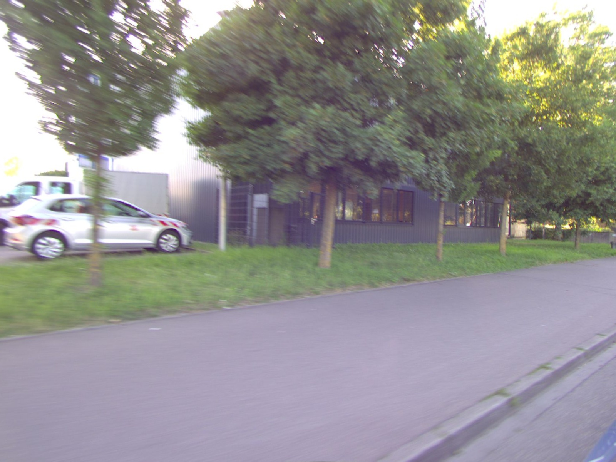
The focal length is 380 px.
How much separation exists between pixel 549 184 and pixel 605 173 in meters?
6.17

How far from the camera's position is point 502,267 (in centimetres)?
1161

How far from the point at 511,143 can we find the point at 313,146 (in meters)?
7.52

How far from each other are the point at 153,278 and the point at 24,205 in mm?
4173

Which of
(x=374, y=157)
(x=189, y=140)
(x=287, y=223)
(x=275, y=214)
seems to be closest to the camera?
(x=374, y=157)

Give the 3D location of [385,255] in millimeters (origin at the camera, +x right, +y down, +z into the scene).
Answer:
(2420, 733, 11795)

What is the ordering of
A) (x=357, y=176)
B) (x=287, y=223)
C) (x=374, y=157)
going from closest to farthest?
(x=374, y=157), (x=357, y=176), (x=287, y=223)

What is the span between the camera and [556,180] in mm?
14024

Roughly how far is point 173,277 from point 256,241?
467 centimetres

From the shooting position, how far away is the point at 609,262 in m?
14.6

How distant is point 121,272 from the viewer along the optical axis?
23.2ft

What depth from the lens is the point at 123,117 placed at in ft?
17.4

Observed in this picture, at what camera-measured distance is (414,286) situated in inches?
316

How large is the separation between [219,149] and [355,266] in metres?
4.41

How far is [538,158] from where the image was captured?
13.2 metres

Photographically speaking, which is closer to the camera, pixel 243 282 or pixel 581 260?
pixel 243 282

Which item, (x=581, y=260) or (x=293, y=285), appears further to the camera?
(x=581, y=260)

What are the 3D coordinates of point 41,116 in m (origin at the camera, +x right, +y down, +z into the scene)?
(-3.63, -1.51, 5.35)

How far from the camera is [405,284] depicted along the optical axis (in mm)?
8270

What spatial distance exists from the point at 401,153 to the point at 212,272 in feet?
13.7

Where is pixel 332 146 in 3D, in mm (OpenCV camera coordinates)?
(403, -1355, 6314)

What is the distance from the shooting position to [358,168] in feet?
21.8

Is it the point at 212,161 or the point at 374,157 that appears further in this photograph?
the point at 212,161
